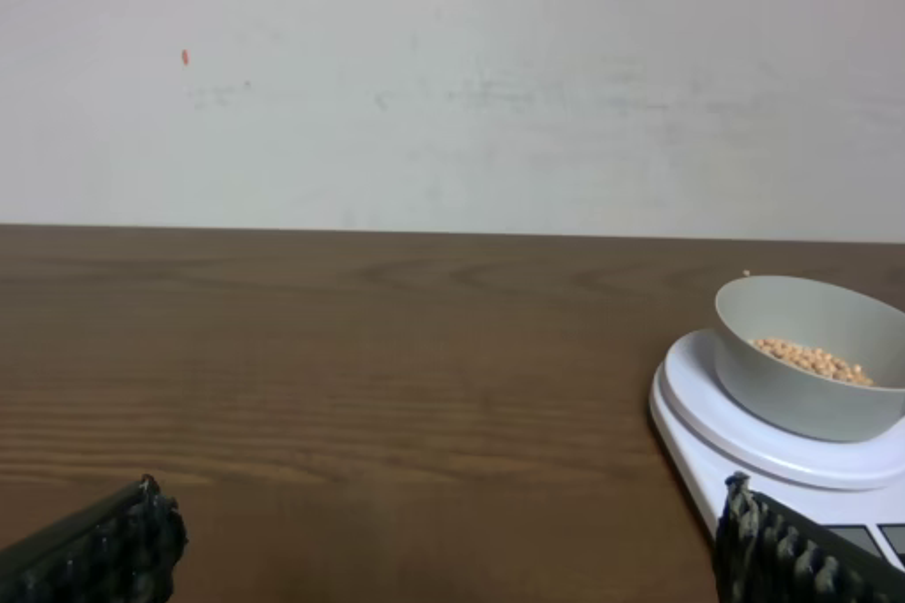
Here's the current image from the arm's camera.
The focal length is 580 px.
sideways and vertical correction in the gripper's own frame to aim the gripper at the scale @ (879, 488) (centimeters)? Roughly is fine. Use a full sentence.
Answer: The sideways and vertical offset from the gripper's axis to the scale @ (879, 488) is 22 cm to the right and 14 cm down.
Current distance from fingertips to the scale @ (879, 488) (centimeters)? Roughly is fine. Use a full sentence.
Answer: The gap from the gripper tips to the scale is around 31 cm.
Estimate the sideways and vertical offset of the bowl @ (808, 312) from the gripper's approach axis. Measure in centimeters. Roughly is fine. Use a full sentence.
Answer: To center the bowl @ (808, 312) on the tool axis, the gripper moves 23 cm to the right and 8 cm down.
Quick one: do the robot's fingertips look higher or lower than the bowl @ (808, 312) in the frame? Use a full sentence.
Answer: In the frame, the robot's fingertips appear lower than the bowl @ (808, 312).
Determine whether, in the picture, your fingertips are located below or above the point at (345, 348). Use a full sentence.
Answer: The fingertips appear below the point at (345, 348) in the picture.
